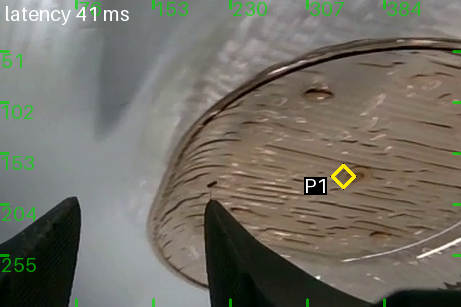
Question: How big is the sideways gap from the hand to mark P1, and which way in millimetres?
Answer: Right: 72 mm.

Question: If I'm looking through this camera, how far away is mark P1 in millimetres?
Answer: 170 mm.

